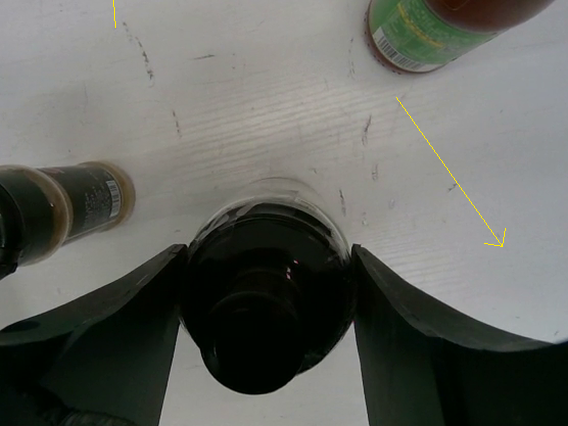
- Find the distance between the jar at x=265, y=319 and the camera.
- 96 mm
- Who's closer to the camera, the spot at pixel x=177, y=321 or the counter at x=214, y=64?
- the spot at pixel x=177, y=321
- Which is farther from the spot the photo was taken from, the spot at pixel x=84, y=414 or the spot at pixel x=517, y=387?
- the spot at pixel x=84, y=414
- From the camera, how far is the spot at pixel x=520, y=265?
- 235 mm
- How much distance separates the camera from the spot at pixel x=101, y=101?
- 222 mm
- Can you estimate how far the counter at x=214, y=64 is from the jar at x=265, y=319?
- 167 mm
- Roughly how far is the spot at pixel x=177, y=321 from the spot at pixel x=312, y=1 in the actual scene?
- 178 mm
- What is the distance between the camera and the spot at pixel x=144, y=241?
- 234 mm
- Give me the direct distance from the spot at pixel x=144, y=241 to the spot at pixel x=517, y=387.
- 216 mm
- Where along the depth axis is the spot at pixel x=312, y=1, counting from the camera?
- 214 mm
